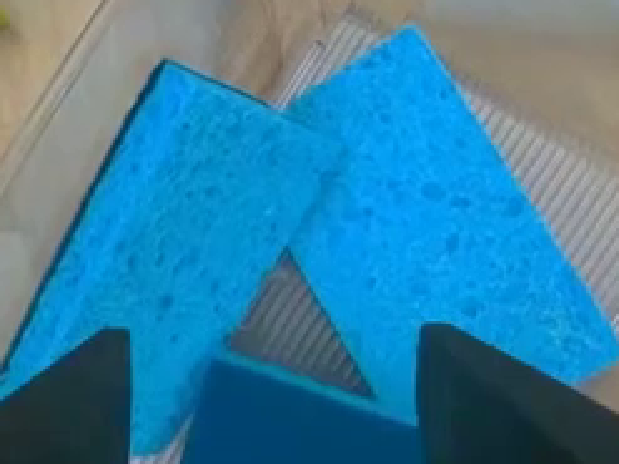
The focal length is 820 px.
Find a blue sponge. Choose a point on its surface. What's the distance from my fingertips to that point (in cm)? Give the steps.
Where the fingertips would meet: at (281, 360), depth ≈ 10.9 cm
Blue sponge: at (424, 244), depth ≈ 21.8 cm
Ahead = object depth - fingertip depth = 21.8 - 10.9 = 10.9 cm
Right of the fingertips ≈ 4.9 cm
Down from the fingertips ≈ -1.2 cm
Distance = sqrt(ahead^2 + right^2 + down^2) = sqrt(10.9^2 + 4.9^2 + (-1.2)^2) = 12.0 cm
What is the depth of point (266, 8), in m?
0.250
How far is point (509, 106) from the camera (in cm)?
23.7
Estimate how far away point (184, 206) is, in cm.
19.0
